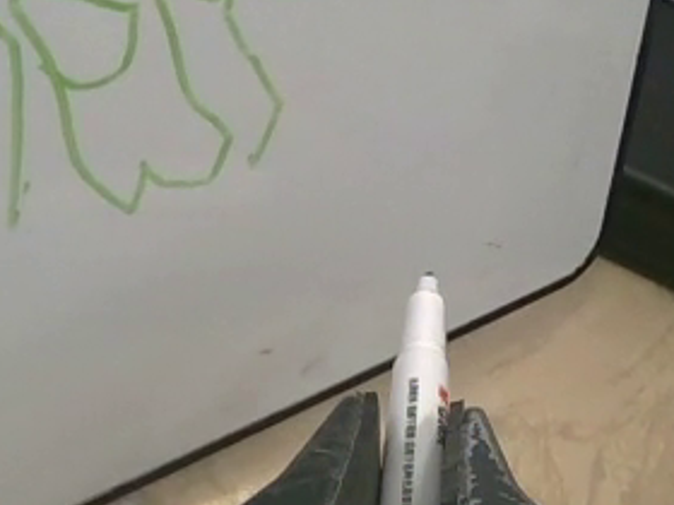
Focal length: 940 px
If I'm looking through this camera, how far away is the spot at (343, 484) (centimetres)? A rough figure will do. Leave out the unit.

11

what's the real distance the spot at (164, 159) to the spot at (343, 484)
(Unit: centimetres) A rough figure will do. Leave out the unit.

18

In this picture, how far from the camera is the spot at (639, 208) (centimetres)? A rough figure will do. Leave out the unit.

49

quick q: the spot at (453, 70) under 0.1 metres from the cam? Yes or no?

No.

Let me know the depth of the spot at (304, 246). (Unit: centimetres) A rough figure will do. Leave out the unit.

32

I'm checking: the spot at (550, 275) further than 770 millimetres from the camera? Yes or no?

No.

